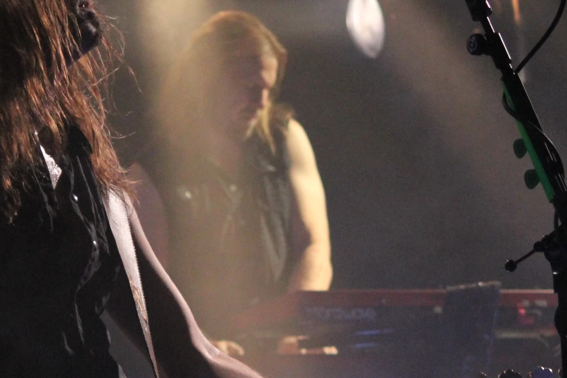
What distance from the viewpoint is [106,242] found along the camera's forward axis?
199cm

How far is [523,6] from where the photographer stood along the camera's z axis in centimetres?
572

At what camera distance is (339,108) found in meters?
6.10

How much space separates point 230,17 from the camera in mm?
5231

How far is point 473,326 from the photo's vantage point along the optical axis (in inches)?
151

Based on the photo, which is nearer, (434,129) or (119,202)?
(119,202)

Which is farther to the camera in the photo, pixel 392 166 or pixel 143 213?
pixel 392 166

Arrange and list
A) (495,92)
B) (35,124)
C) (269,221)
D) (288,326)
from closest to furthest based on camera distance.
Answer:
(35,124), (288,326), (269,221), (495,92)

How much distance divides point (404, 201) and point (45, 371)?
4.44 metres

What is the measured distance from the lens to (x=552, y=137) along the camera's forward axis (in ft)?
18.7

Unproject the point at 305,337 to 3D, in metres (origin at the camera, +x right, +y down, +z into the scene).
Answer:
(0.08, 0.57, 3.81)

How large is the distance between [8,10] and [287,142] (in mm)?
3448

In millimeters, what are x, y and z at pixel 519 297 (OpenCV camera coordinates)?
(911, 424, 3985)

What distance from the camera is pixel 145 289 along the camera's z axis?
2.18 meters

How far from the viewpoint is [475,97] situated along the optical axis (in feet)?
19.9

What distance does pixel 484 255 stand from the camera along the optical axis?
5.93 metres

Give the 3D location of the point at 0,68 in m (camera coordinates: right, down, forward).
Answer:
(-0.57, -0.25, 1.96)

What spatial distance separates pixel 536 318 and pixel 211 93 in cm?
197

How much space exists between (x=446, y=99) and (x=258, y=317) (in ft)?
8.84

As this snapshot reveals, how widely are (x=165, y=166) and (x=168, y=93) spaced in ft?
2.79

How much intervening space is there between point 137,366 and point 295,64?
8.14 feet

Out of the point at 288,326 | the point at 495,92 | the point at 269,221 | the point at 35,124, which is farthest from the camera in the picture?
the point at 495,92
